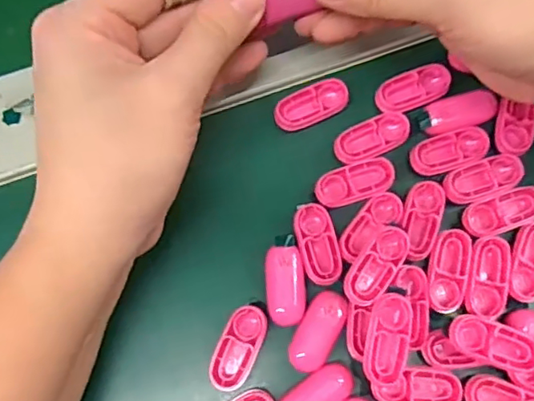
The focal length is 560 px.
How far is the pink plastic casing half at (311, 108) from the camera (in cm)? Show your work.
Opposite edges: (275, 122), (348, 88)
Physical size ≈ 3.6 cm
Apparent size = √((348 − 275)² + (122 − 88)²) = 81 px
Distance = focal length × physical size ÷ apparent size = 560 × 3.6 ÷ 81 = 24.9 cm
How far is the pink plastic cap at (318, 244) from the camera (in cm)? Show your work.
Opposite edges: (305, 203), (329, 285)
Physical size ≈ 3.5 cm
Apparent size = √((329 − 305)² + (285 − 203)²) = 85 px
Distance = focal length × physical size ÷ apparent size = 560 × 3.5 ÷ 85 = 23.1 cm
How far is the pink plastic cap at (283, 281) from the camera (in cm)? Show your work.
Opposite edges: (283, 246), (287, 326)
Physical size ≈ 3.3 cm
Apparent size = √((287 − 283)² + (326 − 246)²) = 80 px
Distance = focal length × physical size ÷ apparent size = 560 × 3.3 ÷ 80 = 23.1 cm
